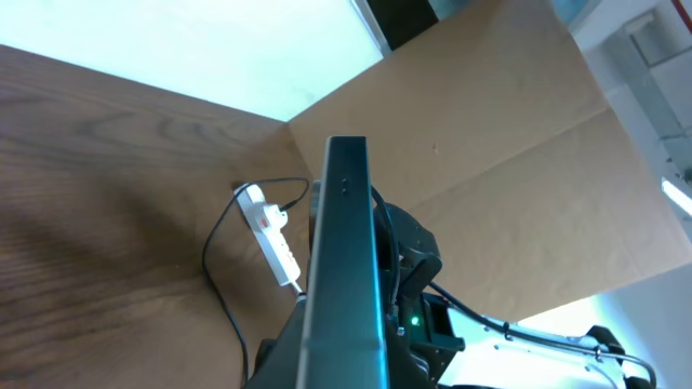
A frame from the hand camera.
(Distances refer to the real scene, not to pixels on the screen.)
The estimated distance from point <586, 294> to point <64, 119> is 114.7 cm.
The distance from the camera to point <151, 285> is 42.4 cm.
Weighing point <64, 119> against point <254, 245> for camera distance, the nearer is point <64, 119>.
